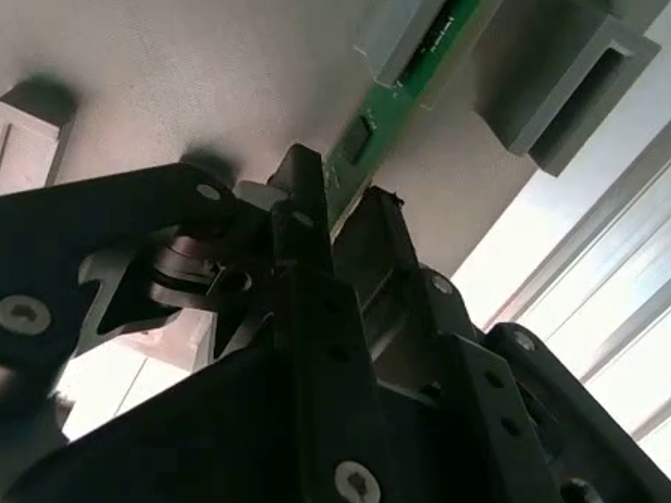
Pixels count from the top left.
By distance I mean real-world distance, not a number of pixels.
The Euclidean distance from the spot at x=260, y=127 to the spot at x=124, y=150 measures 3.9cm.
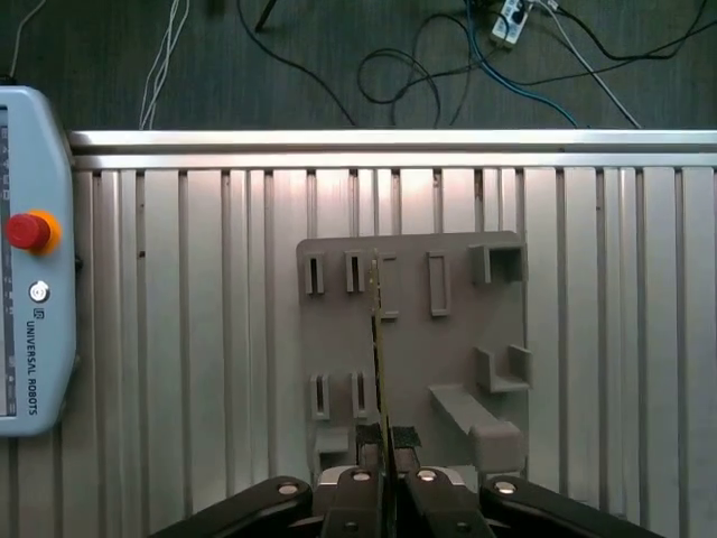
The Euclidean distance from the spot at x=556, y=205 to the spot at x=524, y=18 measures 110.7cm.
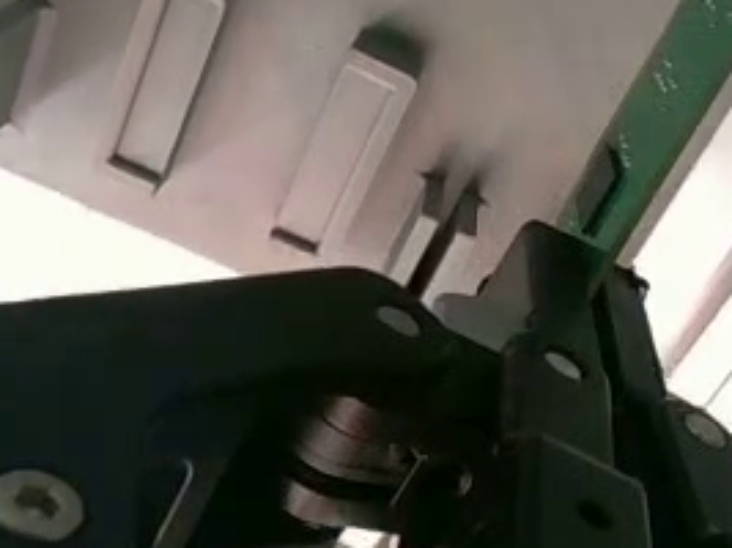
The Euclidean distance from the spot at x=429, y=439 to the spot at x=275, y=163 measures 18.1cm.
